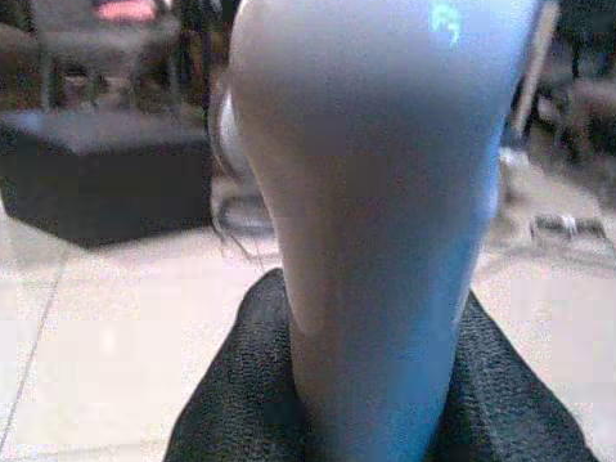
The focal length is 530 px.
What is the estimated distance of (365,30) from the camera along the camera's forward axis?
61 mm

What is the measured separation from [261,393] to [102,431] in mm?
932

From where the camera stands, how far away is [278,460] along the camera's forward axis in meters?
0.054

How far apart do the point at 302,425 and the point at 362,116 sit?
0.038m

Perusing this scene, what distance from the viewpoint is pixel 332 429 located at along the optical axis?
0.061 m

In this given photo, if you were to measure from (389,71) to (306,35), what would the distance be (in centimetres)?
1.1

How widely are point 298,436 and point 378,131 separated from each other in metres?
0.037

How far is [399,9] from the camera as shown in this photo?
0.060m

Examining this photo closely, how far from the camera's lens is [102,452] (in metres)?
0.829

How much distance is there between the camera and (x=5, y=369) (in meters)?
0.964

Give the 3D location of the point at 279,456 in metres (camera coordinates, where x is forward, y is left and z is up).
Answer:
(0.054, 0.003, -0.024)

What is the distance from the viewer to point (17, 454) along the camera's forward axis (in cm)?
81.3

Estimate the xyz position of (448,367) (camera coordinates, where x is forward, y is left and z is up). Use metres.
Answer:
(0.060, -0.016, -0.016)

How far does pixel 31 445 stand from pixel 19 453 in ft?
0.063

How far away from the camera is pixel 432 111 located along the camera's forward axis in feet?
0.208

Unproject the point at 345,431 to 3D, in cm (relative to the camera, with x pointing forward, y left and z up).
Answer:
(6.1, -0.4, -2.4)

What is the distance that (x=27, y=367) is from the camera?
97.5 centimetres
